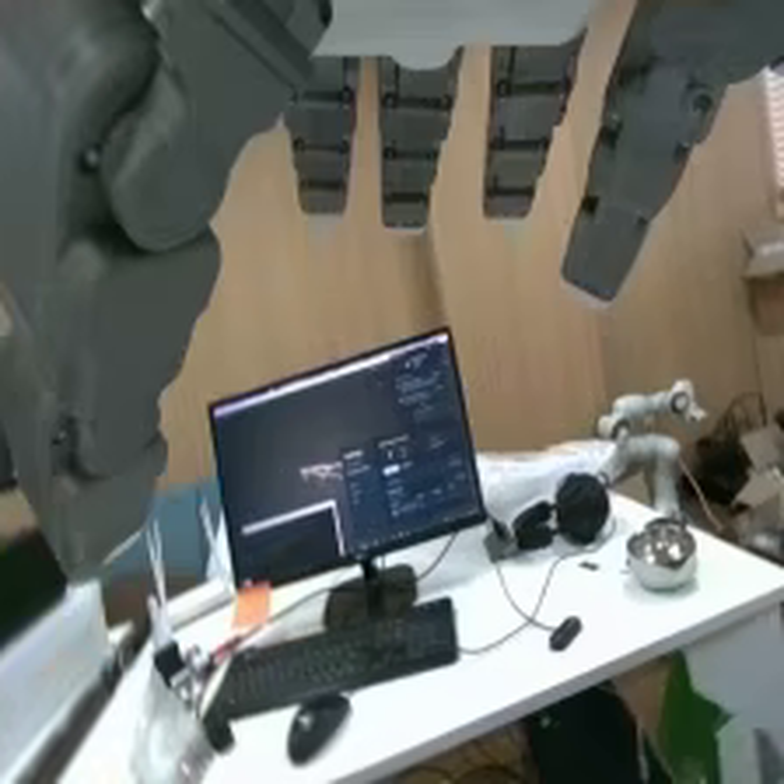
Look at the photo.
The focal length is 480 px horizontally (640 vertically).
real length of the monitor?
approx. 21.4 in

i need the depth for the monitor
approx. 40.5 in

